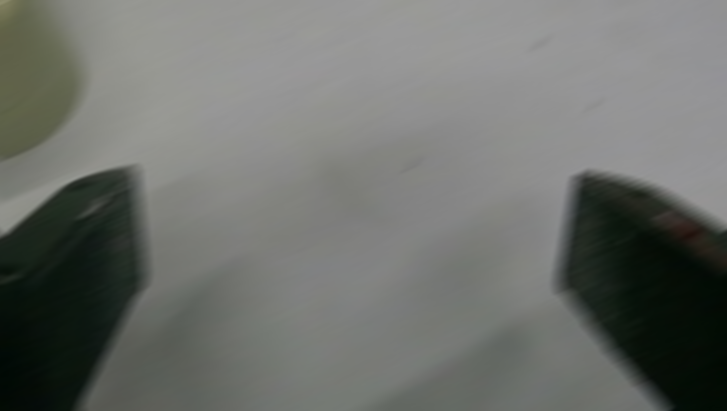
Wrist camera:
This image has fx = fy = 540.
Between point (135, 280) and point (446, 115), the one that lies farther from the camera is point (446, 115).
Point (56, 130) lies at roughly 122 millimetres from the camera.
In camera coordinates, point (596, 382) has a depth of 112 millimetres.
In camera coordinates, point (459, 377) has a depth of 109 millimetres.
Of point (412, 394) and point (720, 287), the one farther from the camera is point (412, 394).
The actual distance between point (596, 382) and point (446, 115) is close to 66 millimetres.
